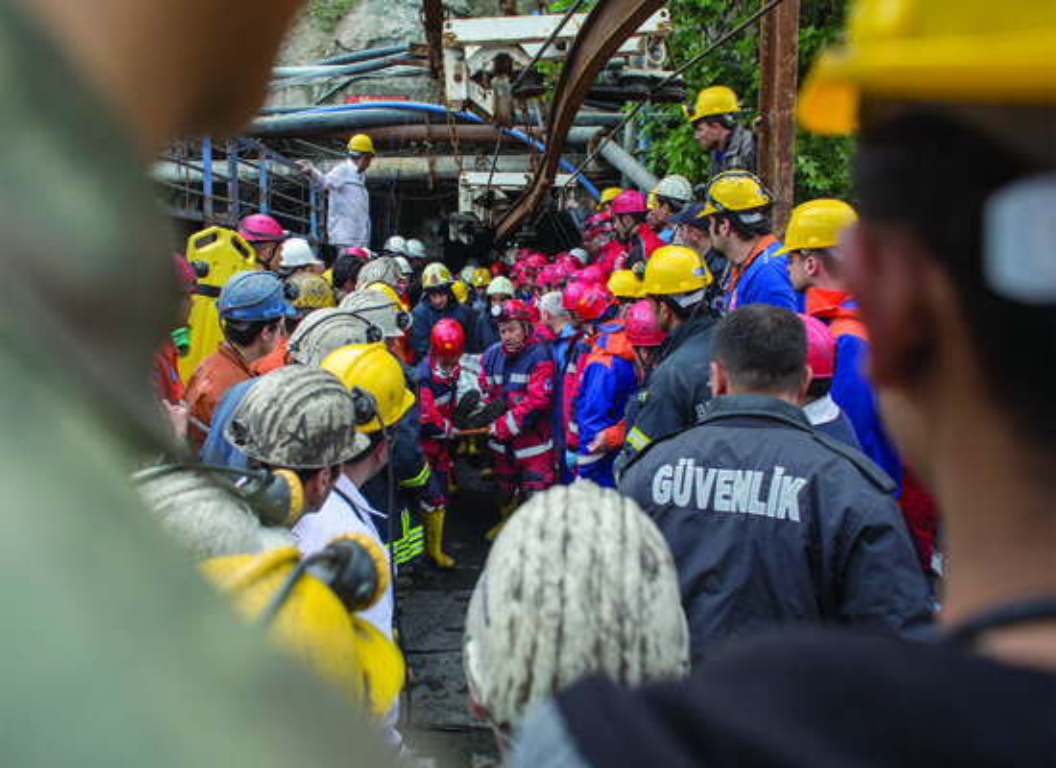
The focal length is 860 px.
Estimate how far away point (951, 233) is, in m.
0.904
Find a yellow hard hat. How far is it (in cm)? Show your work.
Location: (313, 626)
Edges: (217, 557), (396, 694)
Apparent span = √((396 - 217)² + (694 - 557)²) = 225 px
Real span ≈ 28.1 cm
Depth = focal length × real span / apparent span = 860 × 28.1 / 225 = 107.4 cm
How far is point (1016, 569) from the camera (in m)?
0.907
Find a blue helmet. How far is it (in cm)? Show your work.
Location: (254, 298)
Edges: (219, 298), (292, 306)
Apparent span = √((292 - 219)² + (306 - 298)²) = 73 px
Real span ≈ 25.4 cm
Depth = focal length × real span / apparent span = 860 × 25.4 / 73 = 299.2 cm
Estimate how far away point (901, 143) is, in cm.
92.3
